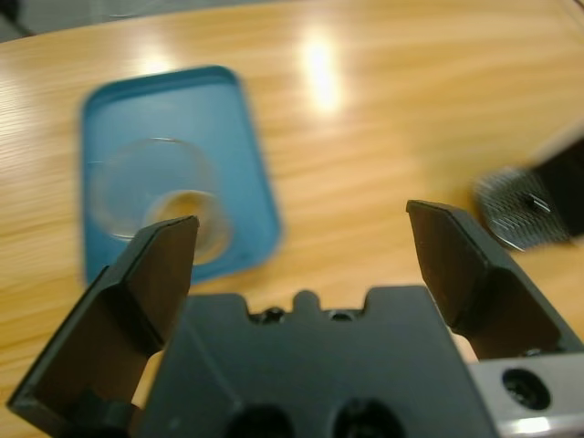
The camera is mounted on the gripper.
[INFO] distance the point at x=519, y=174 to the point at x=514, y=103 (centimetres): 13.1
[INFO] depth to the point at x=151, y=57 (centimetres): 31.5
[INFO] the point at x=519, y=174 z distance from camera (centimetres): 26.5
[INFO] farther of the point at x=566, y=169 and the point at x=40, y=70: point at x=40, y=70
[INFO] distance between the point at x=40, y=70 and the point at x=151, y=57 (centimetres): 12.7
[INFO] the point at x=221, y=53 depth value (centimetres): 32.4
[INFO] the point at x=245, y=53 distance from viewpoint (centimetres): 32.7
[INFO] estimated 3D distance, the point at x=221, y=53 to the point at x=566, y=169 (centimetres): 38.0
